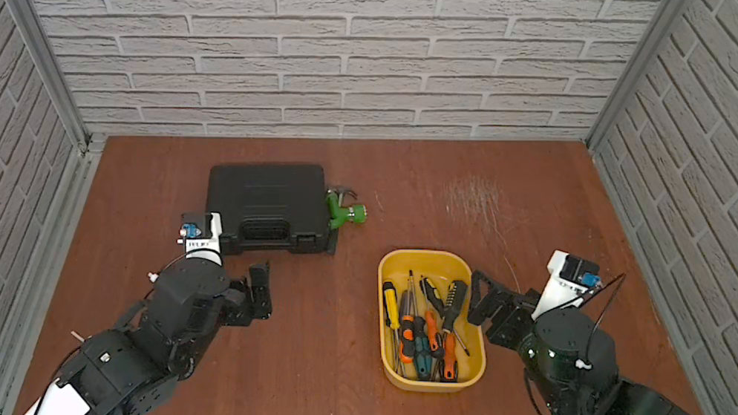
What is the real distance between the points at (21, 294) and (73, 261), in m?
0.118
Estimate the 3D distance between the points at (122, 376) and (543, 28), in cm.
96.9
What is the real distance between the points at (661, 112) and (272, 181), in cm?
76.9
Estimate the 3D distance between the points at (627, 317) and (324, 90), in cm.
72.3
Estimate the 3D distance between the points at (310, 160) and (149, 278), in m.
0.721
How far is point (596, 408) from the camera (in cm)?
54.7
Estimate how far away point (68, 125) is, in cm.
122.2
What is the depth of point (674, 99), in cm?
100.7
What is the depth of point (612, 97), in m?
1.157
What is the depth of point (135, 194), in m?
1.140
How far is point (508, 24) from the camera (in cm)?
104.8
